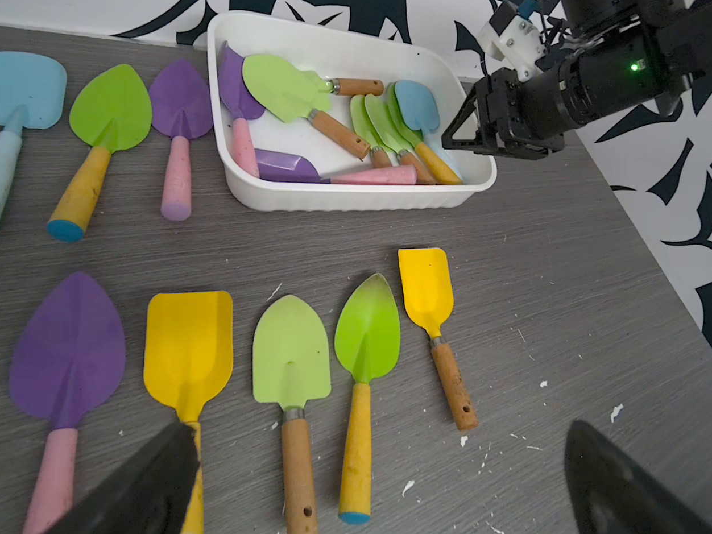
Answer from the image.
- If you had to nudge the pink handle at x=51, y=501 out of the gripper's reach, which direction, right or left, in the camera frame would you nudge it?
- left
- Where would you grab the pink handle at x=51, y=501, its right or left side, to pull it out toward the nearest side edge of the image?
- left
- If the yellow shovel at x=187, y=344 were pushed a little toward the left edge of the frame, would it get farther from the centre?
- yes
